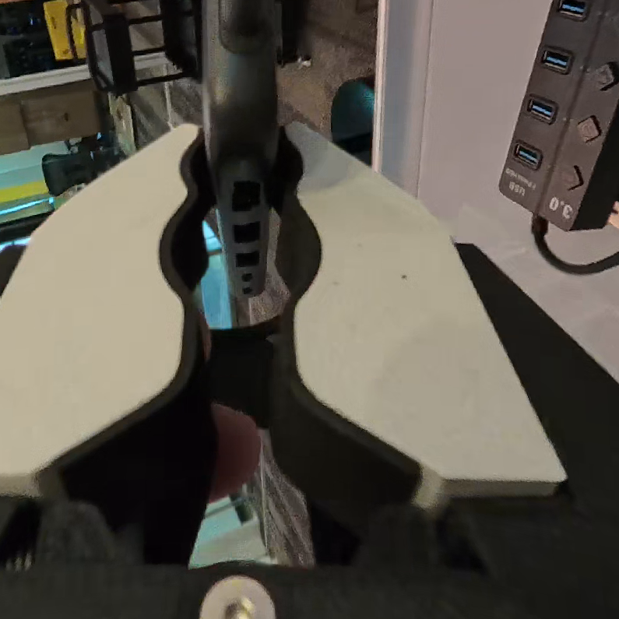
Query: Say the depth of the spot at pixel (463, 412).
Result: Around 75 mm
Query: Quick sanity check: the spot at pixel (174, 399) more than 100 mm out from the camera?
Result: No
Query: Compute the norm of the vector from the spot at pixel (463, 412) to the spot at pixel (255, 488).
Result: Around 5115 mm
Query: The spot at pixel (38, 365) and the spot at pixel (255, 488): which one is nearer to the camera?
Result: The spot at pixel (38, 365)
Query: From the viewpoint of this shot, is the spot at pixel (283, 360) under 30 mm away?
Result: No
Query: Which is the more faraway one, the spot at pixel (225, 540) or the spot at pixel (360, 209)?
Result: The spot at pixel (225, 540)
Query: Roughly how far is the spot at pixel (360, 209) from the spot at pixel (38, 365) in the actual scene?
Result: Around 53 mm
